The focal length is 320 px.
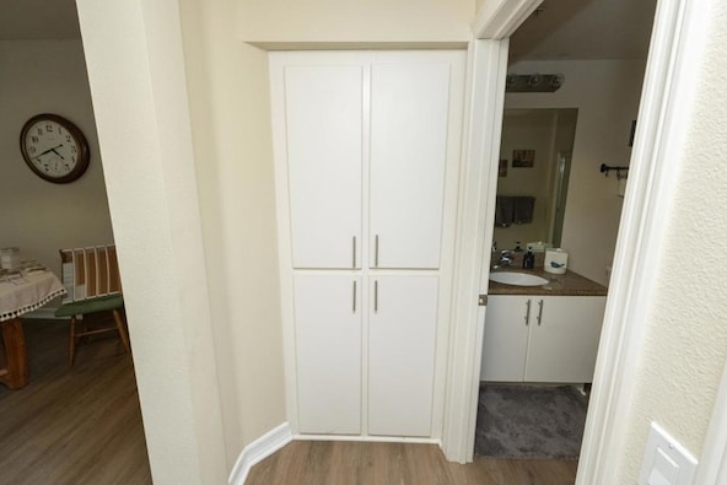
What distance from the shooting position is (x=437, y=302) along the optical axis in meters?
1.76

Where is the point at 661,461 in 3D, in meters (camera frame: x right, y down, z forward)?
(0.50, 0.36, 0.53)

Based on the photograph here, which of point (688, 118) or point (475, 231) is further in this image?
point (475, 231)

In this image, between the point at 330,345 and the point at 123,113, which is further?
the point at 330,345

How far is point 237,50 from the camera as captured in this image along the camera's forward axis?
143 cm

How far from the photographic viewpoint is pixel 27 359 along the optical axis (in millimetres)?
2606

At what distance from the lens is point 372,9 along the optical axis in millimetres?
1449

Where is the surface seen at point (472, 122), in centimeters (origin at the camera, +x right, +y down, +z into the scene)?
(50, -55, 145)

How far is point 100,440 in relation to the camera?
1893 mm

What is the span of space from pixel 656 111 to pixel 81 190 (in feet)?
14.1

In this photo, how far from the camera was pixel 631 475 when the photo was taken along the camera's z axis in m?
0.59

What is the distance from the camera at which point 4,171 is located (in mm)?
3119

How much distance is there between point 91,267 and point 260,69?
2.46 m

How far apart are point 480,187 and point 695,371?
1.12 meters

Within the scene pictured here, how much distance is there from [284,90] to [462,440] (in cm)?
211

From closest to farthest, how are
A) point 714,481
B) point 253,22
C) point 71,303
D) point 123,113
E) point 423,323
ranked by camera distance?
1. point 714,481
2. point 123,113
3. point 253,22
4. point 423,323
5. point 71,303

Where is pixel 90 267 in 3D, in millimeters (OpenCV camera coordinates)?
(-2383, 216, 2721)

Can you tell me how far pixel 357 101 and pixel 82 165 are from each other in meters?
3.17

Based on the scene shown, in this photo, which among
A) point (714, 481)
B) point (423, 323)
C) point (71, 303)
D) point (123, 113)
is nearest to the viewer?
point (714, 481)

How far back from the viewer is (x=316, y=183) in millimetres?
1651

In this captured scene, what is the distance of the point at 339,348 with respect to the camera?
183cm

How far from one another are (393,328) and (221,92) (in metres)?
1.45

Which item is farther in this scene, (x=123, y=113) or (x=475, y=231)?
(x=475, y=231)
